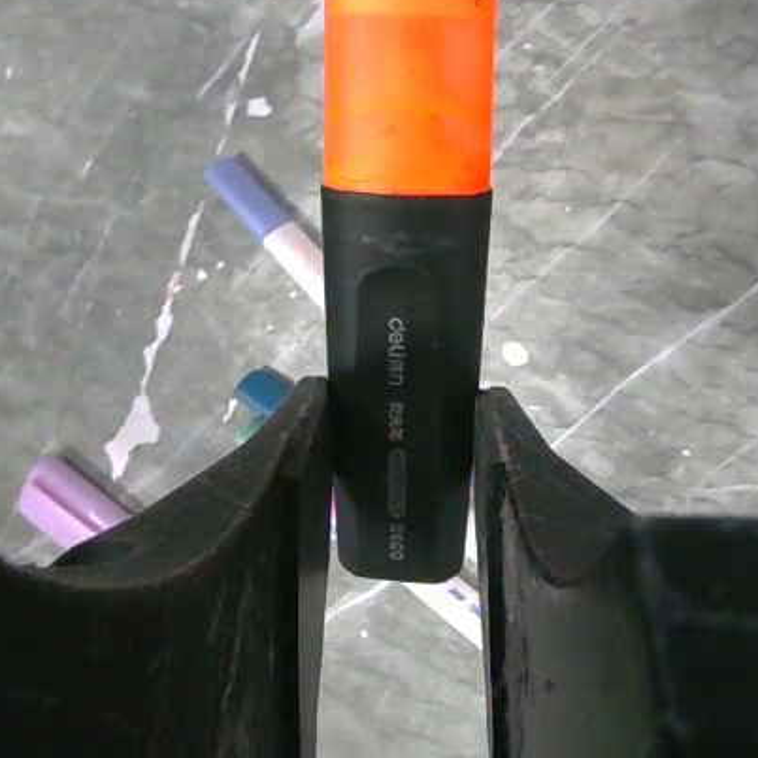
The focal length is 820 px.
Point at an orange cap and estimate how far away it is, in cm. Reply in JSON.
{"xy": [410, 21], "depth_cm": 11.8}
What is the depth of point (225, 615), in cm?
6.4
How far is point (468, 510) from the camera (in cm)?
14.8
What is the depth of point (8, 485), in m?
0.329
